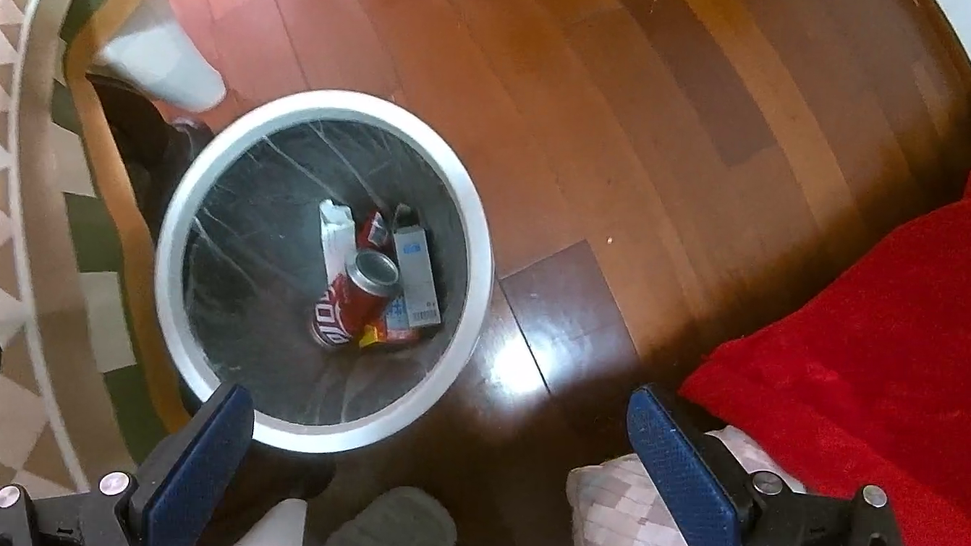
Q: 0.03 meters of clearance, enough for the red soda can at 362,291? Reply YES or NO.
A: NO
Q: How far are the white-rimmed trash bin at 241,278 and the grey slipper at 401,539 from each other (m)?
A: Roughly 0.345 meters in a straight line.
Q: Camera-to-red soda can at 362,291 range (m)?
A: The red soda can at 362,291 sits about 0.427 meters away.
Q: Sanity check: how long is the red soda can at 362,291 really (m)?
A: Approximately 0.115 meters.
